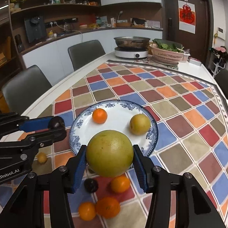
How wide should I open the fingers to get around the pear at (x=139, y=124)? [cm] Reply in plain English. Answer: Edge to edge, the pear at (x=139, y=124) spans 4.9 cm.
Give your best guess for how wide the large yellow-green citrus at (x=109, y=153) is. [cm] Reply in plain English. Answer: To grasp the large yellow-green citrus at (x=109, y=153), the gripper must open about 4.2 cm.
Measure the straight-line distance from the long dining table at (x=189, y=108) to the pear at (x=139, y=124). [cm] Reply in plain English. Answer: Going straight from the long dining table at (x=189, y=108) to the pear at (x=139, y=124) covers 22.4 cm.
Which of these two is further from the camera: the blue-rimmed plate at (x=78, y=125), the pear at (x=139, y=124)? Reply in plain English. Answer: In terms of distance to the camera, between the blue-rimmed plate at (x=78, y=125) and the pear at (x=139, y=124) the larger belongs to the blue-rimmed plate.
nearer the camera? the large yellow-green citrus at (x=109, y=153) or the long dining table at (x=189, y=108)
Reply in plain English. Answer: Of the large yellow-green citrus at (x=109, y=153) and the long dining table at (x=189, y=108), the shallower in depth is the large yellow-green citrus.
